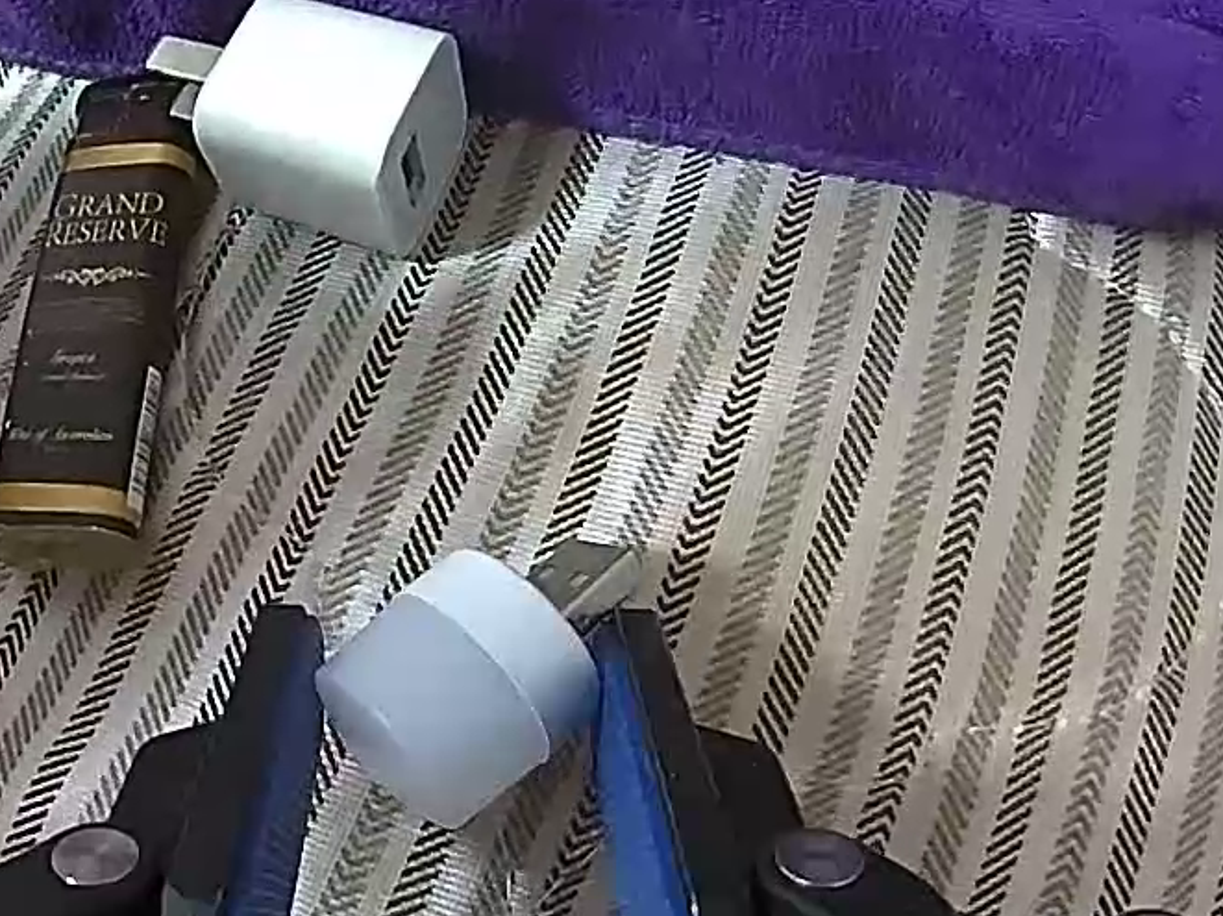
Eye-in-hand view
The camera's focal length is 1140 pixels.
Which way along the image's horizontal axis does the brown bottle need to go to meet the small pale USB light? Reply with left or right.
right
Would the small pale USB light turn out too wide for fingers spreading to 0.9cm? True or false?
true
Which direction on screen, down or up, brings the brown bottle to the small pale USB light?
down
